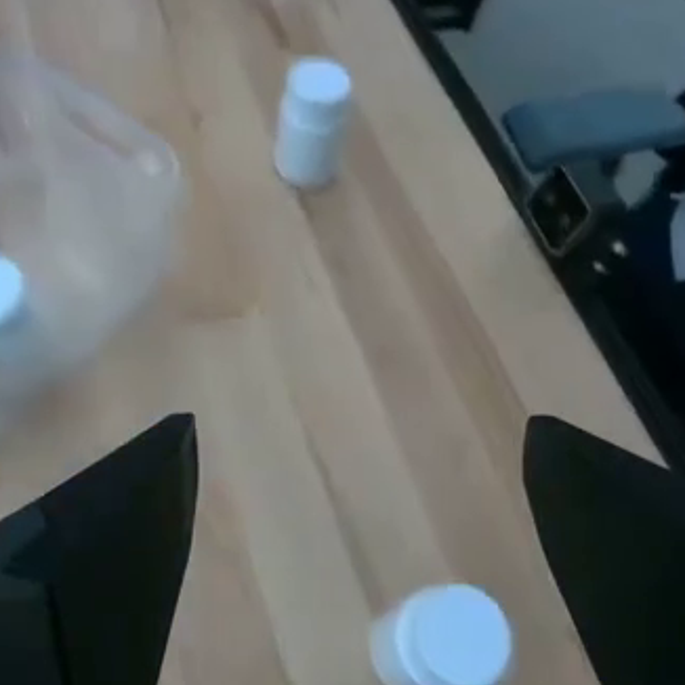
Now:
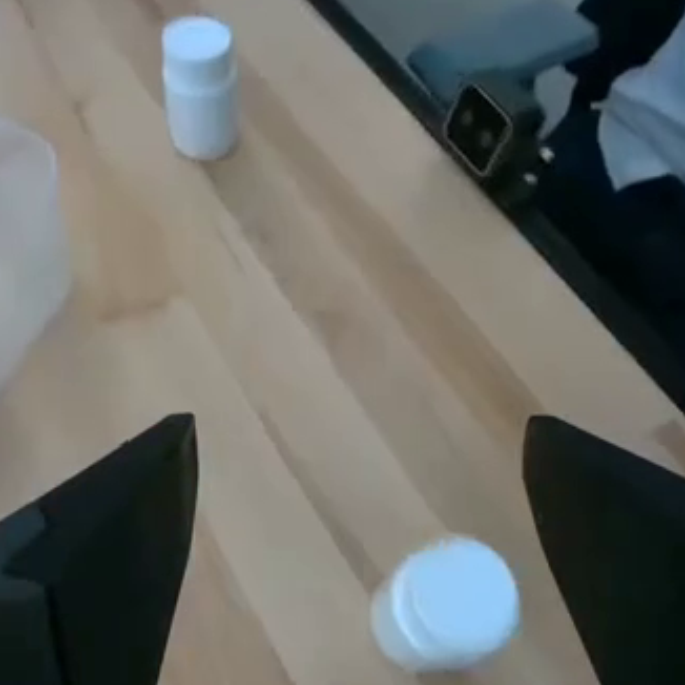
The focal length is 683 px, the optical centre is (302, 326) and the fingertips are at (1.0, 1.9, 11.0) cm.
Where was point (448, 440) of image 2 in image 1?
[472, 492]
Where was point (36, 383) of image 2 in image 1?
[112, 361]
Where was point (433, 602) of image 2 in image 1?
[432, 640]
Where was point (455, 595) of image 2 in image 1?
[454, 637]
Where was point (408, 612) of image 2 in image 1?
[409, 645]
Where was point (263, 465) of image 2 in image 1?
[298, 478]
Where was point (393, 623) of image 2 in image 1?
[394, 651]
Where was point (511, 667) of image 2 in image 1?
out of view
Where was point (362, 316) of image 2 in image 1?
[416, 361]
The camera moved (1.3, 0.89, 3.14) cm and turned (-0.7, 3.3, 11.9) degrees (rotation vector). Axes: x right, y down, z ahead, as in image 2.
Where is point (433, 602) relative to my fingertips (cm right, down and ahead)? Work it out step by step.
Same point in image 1: (432, 640)
Lens distortion: small
Without the rotation = (432, 640) rotated by (0.7, -3.3, -11.9) degrees = (451, 598)
Shift in x = 451 - 433 = 18 px
Pixels from centre = 451 - 302 = 149 px
Depth = (focal length · move right - pixels from centre · move ahead) / shift = (683 · 1.3 - 149 · 3.14) / 18 = (887.9 - 467.86) / 18 = 420.04 / 18 = 23.3 cm
Right of the camera = (x - centre x) · depth / focal length = (433 - 302) · 23.3 / 683 = 4.5 cm
Down from the camera = (y - centre y) · depth / focal length = (602 - 326) · 23.3 / 683 = 9.4 cm
Offset = (right, down, depth) - fingertips = (4.5, 9.4, 23.3) - (1.0, 1.9, 11.0) = (3.5, 7.5, 12.3) cm
If I closed now, would that point be between the fingertips? no
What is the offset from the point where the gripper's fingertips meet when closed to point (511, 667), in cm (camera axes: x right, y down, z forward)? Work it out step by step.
Same point in image 1: out of view, so can't triangulate
Estimated depth ≈ 28.8 cm
Right of the camera = (x - centre x) · depth / focal length = (511 - 302) · 28.8 / 683 = 8.8 cm
Down from the camera = (y - centre y) · depth / focal length = (667 - 326) · 28.8 / 683 = 14.4 cm
Offset = (right, down, depth) - fingertips = (8.8, 14.4, 28.8) - (1.0, 1.9, 11.0) = (7.8, 12.5, 17.8) cm
If I closed now, would that point be between the fingertips? no
